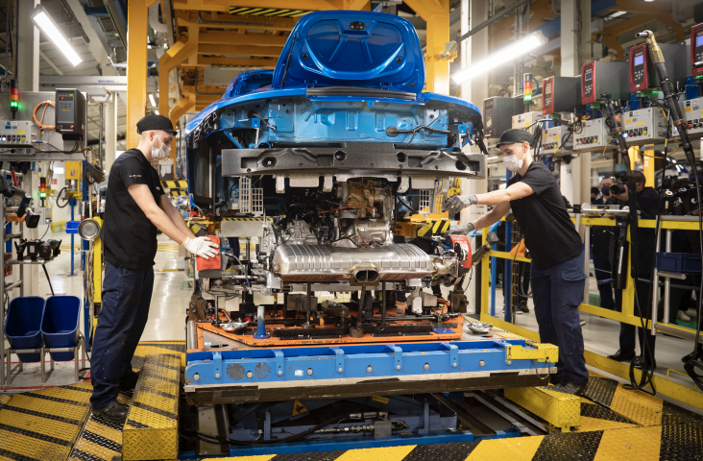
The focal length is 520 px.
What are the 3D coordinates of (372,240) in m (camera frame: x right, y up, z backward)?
(0.13, -0.06, -3.19)

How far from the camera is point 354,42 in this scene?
3039 millimetres

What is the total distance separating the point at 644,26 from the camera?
42.0ft

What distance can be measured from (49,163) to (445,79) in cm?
798

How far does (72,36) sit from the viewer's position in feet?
41.5

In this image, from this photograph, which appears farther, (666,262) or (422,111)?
(666,262)

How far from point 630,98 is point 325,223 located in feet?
10.9

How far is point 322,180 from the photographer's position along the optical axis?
316 cm

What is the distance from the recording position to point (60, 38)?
684 centimetres

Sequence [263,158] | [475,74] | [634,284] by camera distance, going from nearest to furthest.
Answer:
[263,158] → [634,284] → [475,74]

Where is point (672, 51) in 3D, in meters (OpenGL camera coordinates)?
(2.72, 1.52, -4.43)

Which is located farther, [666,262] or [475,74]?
[475,74]

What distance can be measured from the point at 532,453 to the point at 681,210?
3.16 m

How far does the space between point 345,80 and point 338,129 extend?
14.3 inches

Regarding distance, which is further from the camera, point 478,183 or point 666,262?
point 478,183

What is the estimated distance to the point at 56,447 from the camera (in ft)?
8.81

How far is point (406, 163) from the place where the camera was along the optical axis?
9.23ft

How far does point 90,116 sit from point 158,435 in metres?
23.9

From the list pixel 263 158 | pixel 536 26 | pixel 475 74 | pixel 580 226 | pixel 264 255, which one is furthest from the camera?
pixel 536 26

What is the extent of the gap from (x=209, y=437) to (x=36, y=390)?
1.57 metres

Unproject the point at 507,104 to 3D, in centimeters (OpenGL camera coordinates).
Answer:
(182, 147, -609)

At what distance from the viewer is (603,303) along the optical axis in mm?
6445

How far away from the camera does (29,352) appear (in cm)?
367
